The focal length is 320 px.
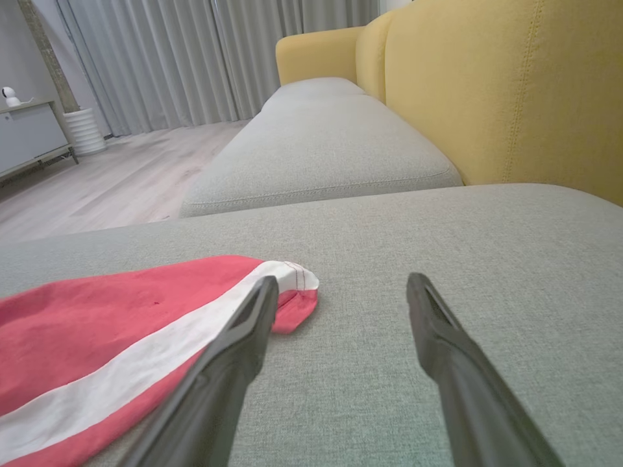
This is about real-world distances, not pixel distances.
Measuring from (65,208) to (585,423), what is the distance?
86.21 inches

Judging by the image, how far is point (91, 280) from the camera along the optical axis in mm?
252

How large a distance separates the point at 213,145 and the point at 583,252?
2692 millimetres

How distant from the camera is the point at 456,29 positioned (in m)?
0.624

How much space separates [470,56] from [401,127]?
25.1 centimetres

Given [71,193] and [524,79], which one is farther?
[71,193]

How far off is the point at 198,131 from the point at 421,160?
3151mm

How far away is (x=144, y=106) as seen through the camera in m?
3.586

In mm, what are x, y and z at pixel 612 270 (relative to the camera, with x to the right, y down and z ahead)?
(234, 28, 225)

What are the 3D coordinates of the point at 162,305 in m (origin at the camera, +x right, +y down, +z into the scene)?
(-0.105, 0.051, 0.232)

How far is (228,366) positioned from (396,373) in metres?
0.132

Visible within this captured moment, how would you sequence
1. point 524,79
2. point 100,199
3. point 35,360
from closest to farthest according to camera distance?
point 35,360 < point 524,79 < point 100,199

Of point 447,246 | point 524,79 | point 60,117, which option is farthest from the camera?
point 60,117

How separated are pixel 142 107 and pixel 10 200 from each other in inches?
73.62

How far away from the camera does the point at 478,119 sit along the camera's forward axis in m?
0.552

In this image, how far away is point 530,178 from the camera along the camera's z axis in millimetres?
496

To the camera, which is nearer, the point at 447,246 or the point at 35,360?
the point at 35,360

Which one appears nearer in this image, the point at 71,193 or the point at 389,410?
the point at 389,410

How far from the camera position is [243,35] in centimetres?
327.1

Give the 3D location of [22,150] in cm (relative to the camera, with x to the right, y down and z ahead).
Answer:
(-193.2, -55.6, 227.2)

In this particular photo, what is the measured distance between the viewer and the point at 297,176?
606mm

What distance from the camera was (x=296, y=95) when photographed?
65.68 inches

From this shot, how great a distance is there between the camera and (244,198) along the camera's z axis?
1.945 feet
